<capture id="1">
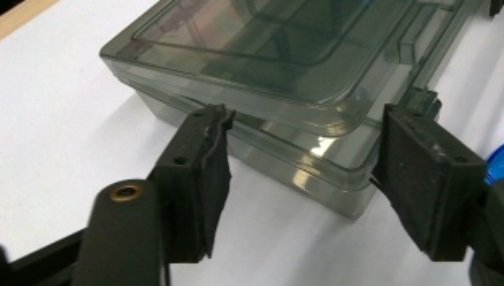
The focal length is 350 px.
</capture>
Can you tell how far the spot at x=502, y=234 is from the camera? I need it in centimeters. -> I'd estimate 5.8 cm.
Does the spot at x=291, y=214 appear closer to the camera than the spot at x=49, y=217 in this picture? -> Yes
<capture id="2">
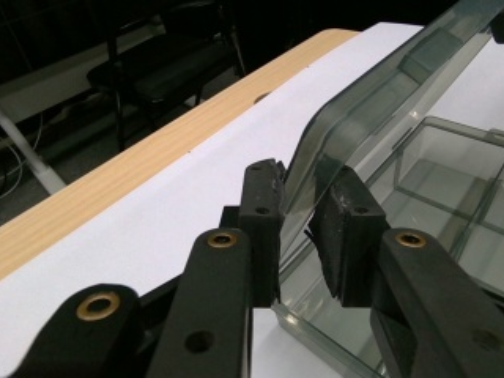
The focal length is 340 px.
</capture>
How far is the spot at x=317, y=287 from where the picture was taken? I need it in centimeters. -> About 21.8 cm.
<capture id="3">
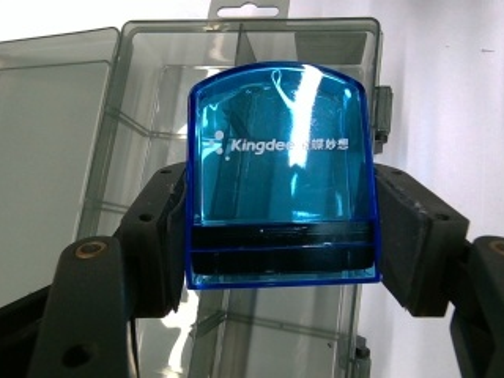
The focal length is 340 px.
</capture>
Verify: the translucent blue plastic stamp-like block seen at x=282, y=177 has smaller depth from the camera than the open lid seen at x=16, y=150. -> Yes
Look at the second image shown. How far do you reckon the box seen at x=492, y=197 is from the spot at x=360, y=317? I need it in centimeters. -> I'd say 13.2 cm.
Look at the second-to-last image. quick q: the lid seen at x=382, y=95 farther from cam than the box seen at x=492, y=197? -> No
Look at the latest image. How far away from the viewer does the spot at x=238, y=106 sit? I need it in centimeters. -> It's about 8.3 cm away.
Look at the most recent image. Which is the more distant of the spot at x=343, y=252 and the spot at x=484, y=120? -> The farther one is the spot at x=484, y=120.
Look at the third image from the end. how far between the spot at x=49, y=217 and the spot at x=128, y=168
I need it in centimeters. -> Straight line: 4.3 cm.
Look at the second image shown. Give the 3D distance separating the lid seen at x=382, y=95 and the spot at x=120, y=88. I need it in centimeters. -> ~109.1 cm
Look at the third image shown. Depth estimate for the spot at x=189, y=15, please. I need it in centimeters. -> It's 22.0 cm away.
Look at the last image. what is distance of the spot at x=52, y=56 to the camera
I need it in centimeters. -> That's 23.7 cm.
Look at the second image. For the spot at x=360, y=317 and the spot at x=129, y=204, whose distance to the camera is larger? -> The spot at x=129, y=204, by depth.
